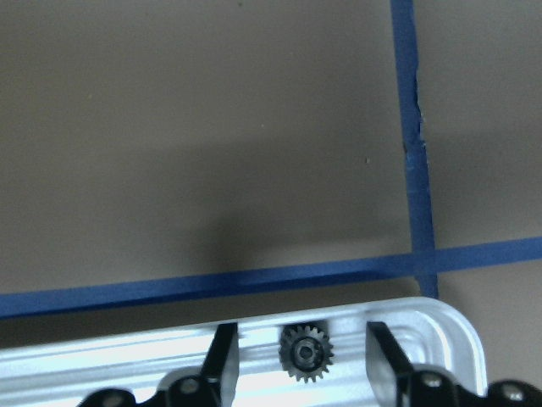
In this image, is the gear narrower than 1 cm?
A. No B. Yes
=> A
Tell me the distance from the camera to the gear.
A. 15.4 cm B. 9.6 cm C. 24.7 cm D. 6.0 cm
=> A
